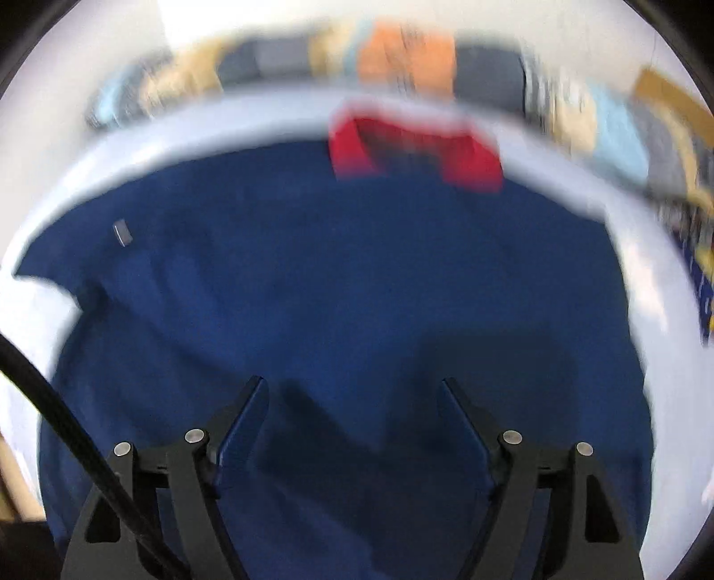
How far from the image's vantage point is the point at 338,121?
23.9 centimetres

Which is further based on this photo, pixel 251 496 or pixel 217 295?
pixel 217 295

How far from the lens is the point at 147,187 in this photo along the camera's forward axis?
220mm

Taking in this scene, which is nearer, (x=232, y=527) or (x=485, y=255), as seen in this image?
(x=232, y=527)

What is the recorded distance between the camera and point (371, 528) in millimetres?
99

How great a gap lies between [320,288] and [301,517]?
5.00 inches

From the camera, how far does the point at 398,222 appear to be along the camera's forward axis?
0.18 m

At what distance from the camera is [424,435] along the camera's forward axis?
0.397 ft

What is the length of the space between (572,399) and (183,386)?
0.767 ft

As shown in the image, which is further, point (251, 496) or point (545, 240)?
point (545, 240)

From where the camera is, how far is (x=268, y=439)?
122mm

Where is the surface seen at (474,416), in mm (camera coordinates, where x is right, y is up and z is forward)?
(41, -37, 80)

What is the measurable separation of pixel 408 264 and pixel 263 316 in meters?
0.09

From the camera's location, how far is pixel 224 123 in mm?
313

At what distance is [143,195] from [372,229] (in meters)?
0.25

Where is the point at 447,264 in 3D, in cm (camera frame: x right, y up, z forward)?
(6.1, 2.8, 16.9)

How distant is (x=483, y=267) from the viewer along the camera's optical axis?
0.17 meters

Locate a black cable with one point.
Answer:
[67, 424]
